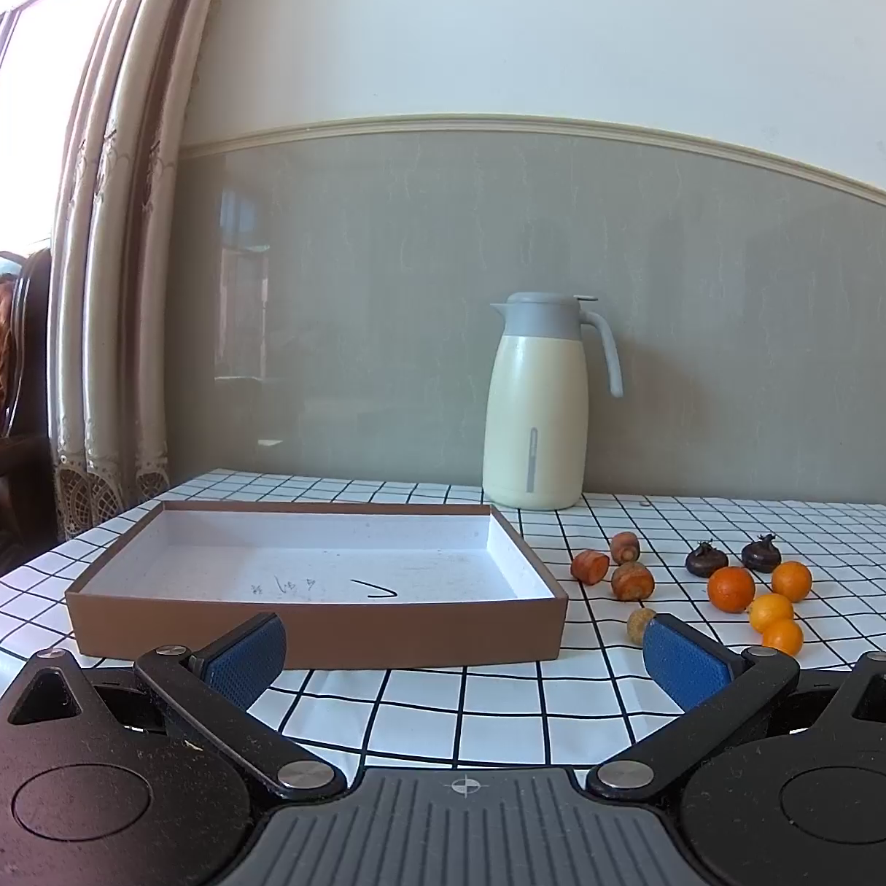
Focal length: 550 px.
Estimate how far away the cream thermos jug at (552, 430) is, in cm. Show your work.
Physical span ≈ 26.8 cm
Edges: (548, 509), (560, 294)
Span in pixels = √((560 - 548)² + (509 - 294)²) = 215 px
Depth = focal length × physical span / span in pixels = 550 × 26.8 / 215 = 68.6 cm
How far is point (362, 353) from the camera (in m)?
0.79
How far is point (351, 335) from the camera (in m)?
0.78
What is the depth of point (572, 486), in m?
0.69
